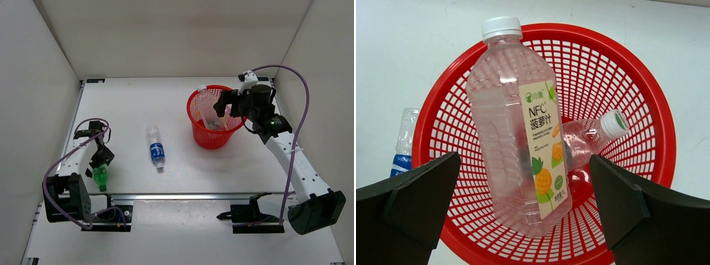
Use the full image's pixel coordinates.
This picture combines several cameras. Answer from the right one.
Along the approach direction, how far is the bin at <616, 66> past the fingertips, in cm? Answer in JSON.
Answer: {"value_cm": 13.6}
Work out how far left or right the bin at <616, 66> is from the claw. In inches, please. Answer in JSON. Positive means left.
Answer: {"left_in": -3.9}
